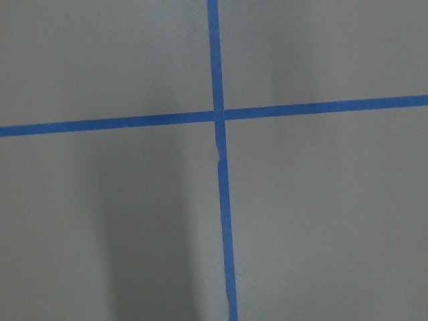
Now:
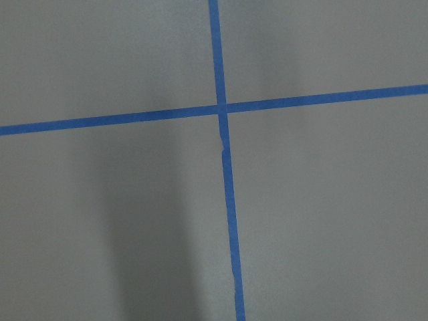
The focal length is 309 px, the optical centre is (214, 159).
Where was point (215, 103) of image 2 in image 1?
[212, 109]
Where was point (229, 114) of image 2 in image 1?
[226, 121]
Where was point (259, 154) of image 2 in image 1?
[259, 166]
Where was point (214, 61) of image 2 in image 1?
[212, 62]
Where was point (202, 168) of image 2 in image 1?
[196, 179]
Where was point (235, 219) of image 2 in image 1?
[230, 236]
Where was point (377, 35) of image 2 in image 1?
[395, 37]
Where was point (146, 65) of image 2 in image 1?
[137, 64]
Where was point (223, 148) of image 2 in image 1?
[219, 159]
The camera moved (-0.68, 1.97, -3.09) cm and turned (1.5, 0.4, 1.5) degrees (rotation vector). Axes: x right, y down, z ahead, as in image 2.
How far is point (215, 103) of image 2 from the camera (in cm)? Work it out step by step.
In image 1: (212, 109)
Lens distortion: small
Without the rotation = (212, 109) rotated by (-1.5, -0.4, -1.5) degrees = (209, 117)
Shift in y = 117 - 103 = 14 px
Pixels from centre = 117 - 159 = -42 px
Depth = (focal length × move down - pixels from centre × move ahead) / shift = (309 × 1.97 - (-42) × (-3.09)) / 14 = (608.73 - 129.78) / 14 = 478.95 / 14 = 34.2 cm
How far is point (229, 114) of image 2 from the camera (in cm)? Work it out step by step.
In image 1: (226, 121)
Lens distortion: small
Without the rotation = (226, 121) rotated by (-1.5, -0.4, -1.5) degrees = (223, 129)
Shift in y = 129 - 114 = 15 px
Pixels from centre = 129 - 159 = -30 px
Depth = (focal length × move down - pixels from centre × move ahead) / shift = (309 × 1.97 - (-30) × (-3.09)) / 15 = (608.73 - 92.7) / 15 = 516.03 / 15 = 34.4 cm
